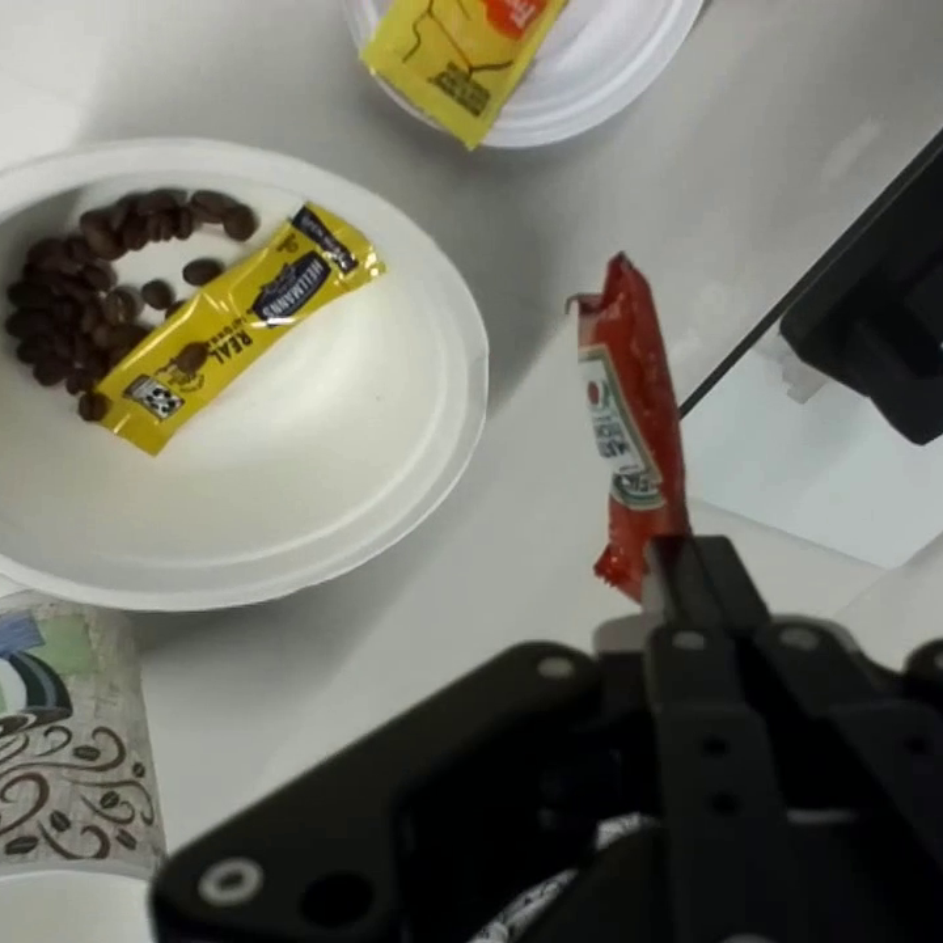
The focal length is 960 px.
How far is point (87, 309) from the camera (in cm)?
26.4
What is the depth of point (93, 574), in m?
0.289
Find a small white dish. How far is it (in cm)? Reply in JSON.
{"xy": [626, 79], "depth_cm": 25.1}
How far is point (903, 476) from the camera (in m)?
0.453
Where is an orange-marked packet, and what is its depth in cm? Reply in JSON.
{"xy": [462, 59], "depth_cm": 23.2}
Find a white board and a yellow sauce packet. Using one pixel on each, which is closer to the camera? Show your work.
White board: at (829, 486), depth ≈ 44.3 cm
Yellow sauce packet: at (240, 329), depth ≈ 27.0 cm
Depths: 27.0 < 44.3
Closer to the camera: yellow sauce packet
